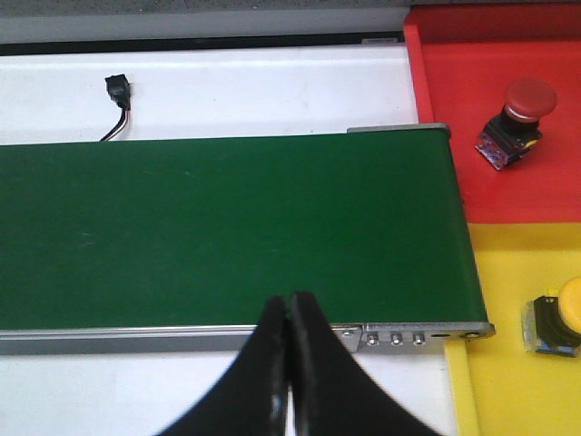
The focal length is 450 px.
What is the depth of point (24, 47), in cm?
51.7
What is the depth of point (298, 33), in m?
0.49
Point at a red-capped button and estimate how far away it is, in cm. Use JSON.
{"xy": [531, 99], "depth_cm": 34.5}
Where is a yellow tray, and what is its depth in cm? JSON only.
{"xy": [511, 391], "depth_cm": 31.5}
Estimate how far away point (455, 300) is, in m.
0.28
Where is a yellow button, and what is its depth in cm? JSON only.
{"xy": [569, 295], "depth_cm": 27.3}
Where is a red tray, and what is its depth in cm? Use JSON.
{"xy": [468, 50], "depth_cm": 47.5}
